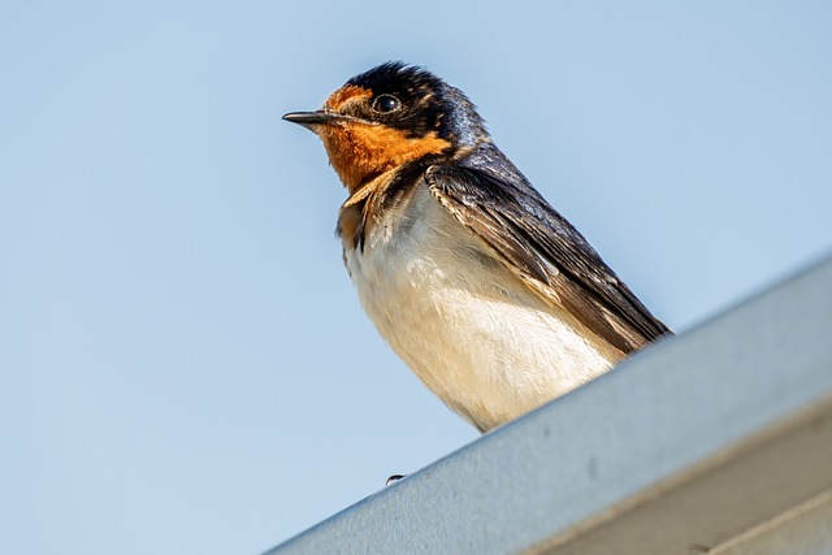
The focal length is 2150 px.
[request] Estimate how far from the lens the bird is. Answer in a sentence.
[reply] The distance from the camera to the bird is 363 millimetres.
